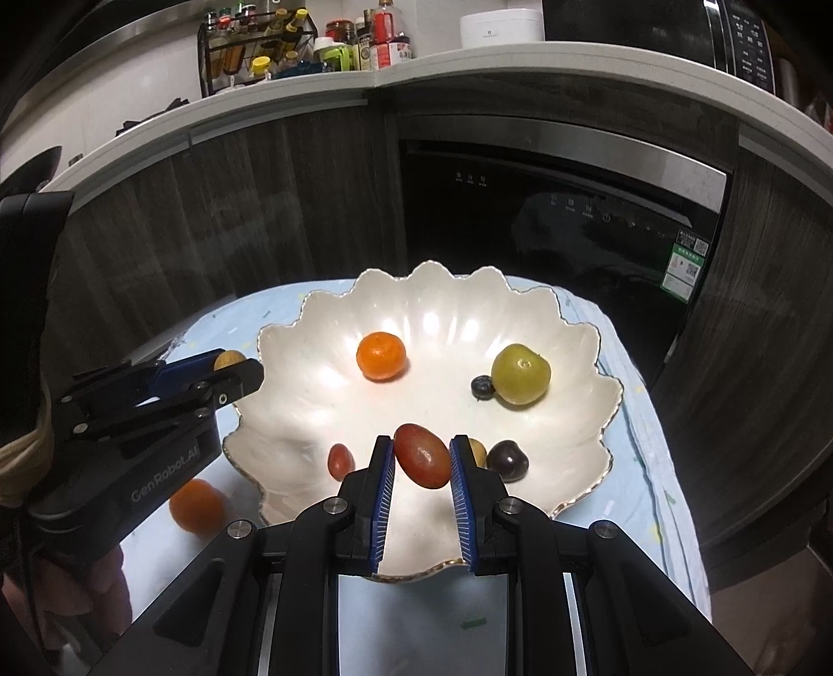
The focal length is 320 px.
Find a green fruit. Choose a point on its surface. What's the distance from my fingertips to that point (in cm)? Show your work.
Where the fingertips would meet: pixel (421, 449), depth ≈ 12.9 cm
Green fruit: pixel (521, 374), depth ≈ 23.3 cm
Forward = object depth − fingertip depth = 23.3 − 12.9 = 10.4 cm
Right of the fingertips ≈ 7.6 cm
Down from the fingertips ≈ -2.6 cm
Straight-line distance = √(forward² + right² + down²) = √(10.4² + 7.6² + (-2.6)²) = 13.1 cm
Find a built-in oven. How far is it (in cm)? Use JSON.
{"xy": [614, 219], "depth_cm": 32.6}
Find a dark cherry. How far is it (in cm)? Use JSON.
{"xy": [481, 386], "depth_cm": 26.2}
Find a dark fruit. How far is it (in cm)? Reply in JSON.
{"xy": [504, 458], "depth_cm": 20.1}
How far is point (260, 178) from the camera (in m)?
0.463
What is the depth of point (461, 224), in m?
0.556
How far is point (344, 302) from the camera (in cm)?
31.2
